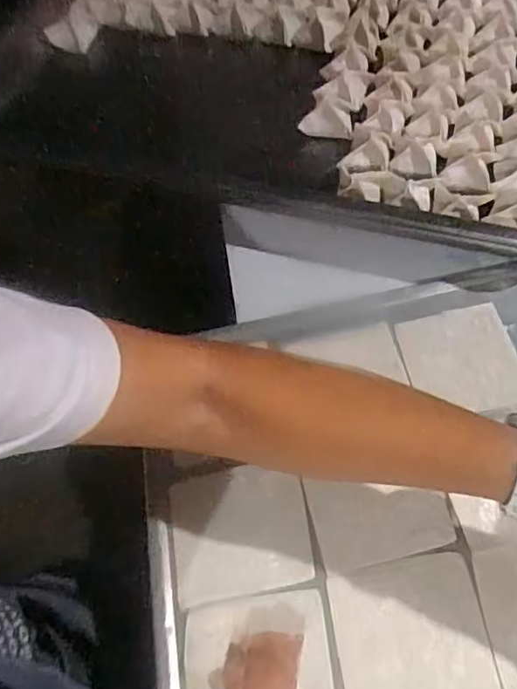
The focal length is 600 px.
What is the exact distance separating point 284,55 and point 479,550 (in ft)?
1.758

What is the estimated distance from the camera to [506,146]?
0.484m

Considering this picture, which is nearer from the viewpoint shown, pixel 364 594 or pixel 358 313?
pixel 364 594

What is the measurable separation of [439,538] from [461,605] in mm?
38

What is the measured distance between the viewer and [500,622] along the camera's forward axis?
12.72 inches

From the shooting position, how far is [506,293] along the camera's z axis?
0.437m

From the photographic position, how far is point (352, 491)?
0.371 m

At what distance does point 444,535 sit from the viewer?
35.3 cm

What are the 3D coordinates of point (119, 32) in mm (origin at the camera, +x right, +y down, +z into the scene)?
(-152, -350, 693)

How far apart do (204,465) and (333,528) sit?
0.314 ft

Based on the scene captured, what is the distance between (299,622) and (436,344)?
0.201 meters

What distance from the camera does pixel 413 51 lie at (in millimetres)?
563

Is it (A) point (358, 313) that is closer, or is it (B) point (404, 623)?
(B) point (404, 623)

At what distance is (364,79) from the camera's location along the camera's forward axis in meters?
0.573

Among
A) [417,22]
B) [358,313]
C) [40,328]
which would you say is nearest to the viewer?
[40,328]

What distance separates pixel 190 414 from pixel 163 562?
0.385 ft

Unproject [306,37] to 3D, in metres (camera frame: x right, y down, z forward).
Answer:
(0.053, -0.320, 0.622)

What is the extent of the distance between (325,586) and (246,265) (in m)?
0.258

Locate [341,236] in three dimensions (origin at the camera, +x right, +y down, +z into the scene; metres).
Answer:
(0.068, -0.087, 0.477)

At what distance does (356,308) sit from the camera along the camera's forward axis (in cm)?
44.9

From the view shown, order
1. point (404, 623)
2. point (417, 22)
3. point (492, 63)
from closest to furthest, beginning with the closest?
point (404, 623)
point (492, 63)
point (417, 22)

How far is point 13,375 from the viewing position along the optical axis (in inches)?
9.34

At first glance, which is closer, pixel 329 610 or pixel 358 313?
pixel 329 610
